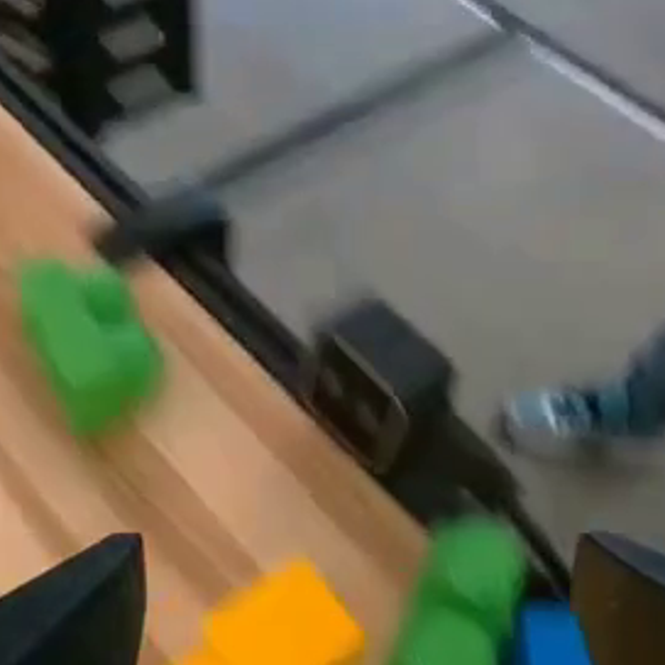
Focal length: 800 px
> If the arm was aimed at the small green brick at pixel 89,345 but stopped at the yellow brick at pixel 277,646, on which side of its target did it miss, left or right?
[a] right [b] left
[a] right
> Would moving the small green brick at pixel 89,345 rightward in the camera view bring it horizontally closer to the yellow brick at pixel 277,646?
[a] no [b] yes
[b] yes
> If the items were numbered upward starting from the bottom of the picture, which of the yellow brick at pixel 277,646 or the small green brick at pixel 89,345 gets the larger number?
[a] the yellow brick [b] the small green brick
[b] the small green brick
> Trimming the picture strip by strip from its top, does the yellow brick at pixel 277,646 survive longer than the small green brick at pixel 89,345?
[a] no [b] yes
[b] yes
